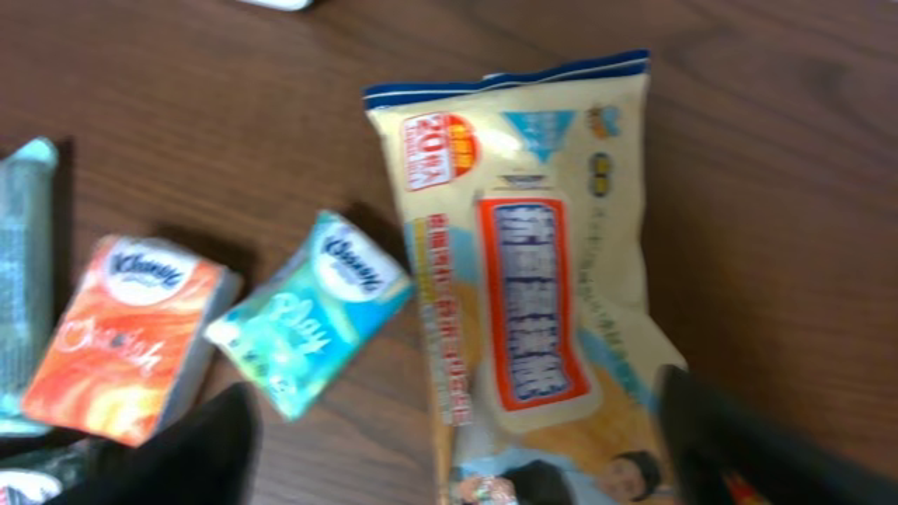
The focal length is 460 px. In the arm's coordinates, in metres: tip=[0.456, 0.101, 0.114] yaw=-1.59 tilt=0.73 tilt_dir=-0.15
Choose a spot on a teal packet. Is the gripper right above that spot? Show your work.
Teal packet: at (291, 335)
Going straight down, the gripper lands at: (415, 401)
Offset right in the image ≈ -0.050 m
Offset up in the image ≈ 0.025 m
Image right, in the arm's axes = (cos(yaw), sin(yaw)) = (cos(-1.59), sin(-1.59)) = (-0.019, -1.000)
Image up, in the arm's axes = (-sin(yaw), cos(yaw)) = (1.000, -0.019)
Move = offset right · image right + offset up · image up = -0.050 · (-0.019, -1.000) + 0.025 · (1.000, -0.019) = (0.026, 0.050) m
Target = tip + move = (0.456, 0.101) + (0.026, 0.050) = (0.482, 0.151) m
Distance to move = √(0.026² + 0.050²) = 0.056 m
Lined up (within 0.02 m)? 0.056 ≥ 0.02, so no
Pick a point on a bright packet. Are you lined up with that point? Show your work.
Bright packet: at (30, 167)
Going straight down, the gripper lands at: (415, 401)
Offset right in the image ≈ -0.173 m
Offset up in the image ≈ 0.097 m
Image right, in the arm's axes = (cos(yaw), sin(yaw)) = (cos(-1.59), sin(-1.59)) = (-0.019, -1.000)
Image up, in the arm's axes = (-sin(yaw), cos(yaw)) = (1.000, -0.019)
Move = offset right · image right + offset up · image up = -0.173 · (-0.019, -1.000) + 0.097 · (1.000, -0.019) = (0.100, 0.171) m
Target = tip + move = (0.456, 0.101) + (0.100, 0.171) = (0.556, 0.272) m
Distance to move = √(0.100² + 0.171²) = 0.198 m
Lined up (within 0.02 m)? 0.198 ≥ 0.02, so no
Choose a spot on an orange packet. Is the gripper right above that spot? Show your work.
Orange packet: at (117, 380)
Going straight down, the gripper lands at: (415, 401)
Offset right in the image ≈ -0.113 m
Offset up in the image ≈ 0.007 m
Image right, in the arm's axes = (cos(yaw), sin(yaw)) = (cos(-1.59), sin(-1.59)) = (-0.019, -1.000)
Image up, in the arm's axes = (-sin(yaw), cos(yaw)) = (1.000, -0.019)
Move = offset right · image right + offset up · image up = -0.113 · (-0.019, -1.000) + 0.007 · (1.000, -0.019) = (0.009, 0.113) m
Target = tip + move = (0.456, 0.101) + (0.009, 0.113) = (0.465, 0.214) m
Distance to move = √(0.009² + 0.113²) = 0.113 m
Lined up (within 0.02 m)? 0.113 ≥ 0.02, so no
